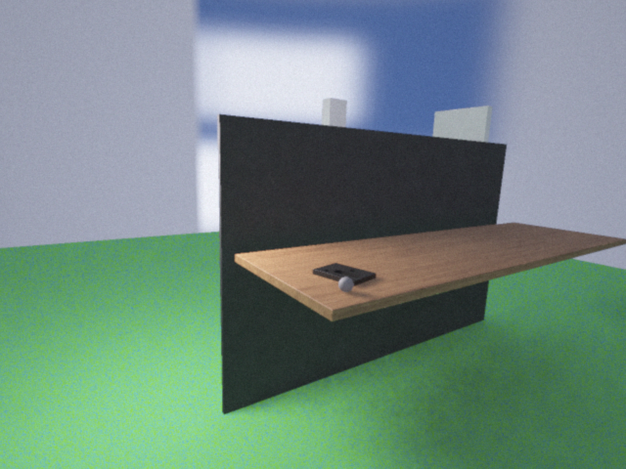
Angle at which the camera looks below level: 11°
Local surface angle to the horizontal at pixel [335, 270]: 3°
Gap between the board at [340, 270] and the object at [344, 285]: 32 millimeters
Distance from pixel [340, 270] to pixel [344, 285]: 166 millimeters
